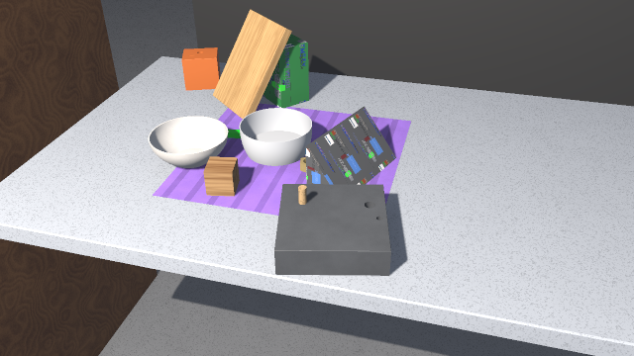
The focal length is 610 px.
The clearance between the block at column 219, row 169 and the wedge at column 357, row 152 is 10.3 cm.
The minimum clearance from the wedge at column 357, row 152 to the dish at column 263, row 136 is 5.0 cm.
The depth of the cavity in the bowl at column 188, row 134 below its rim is 4.3 cm.
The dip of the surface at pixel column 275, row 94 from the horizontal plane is 90°.
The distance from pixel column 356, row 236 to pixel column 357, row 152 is 20.7 cm.
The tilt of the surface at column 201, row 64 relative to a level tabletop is 90°.
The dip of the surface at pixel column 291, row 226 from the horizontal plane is 0°.
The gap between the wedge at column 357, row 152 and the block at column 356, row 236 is 0.6 cm.
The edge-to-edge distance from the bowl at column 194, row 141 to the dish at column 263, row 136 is 1.8 cm.
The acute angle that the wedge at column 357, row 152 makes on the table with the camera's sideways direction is 54°.
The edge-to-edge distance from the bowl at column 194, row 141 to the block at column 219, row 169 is 1.4 cm.
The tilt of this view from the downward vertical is 57°.
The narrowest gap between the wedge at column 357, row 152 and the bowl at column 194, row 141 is 14.4 cm.
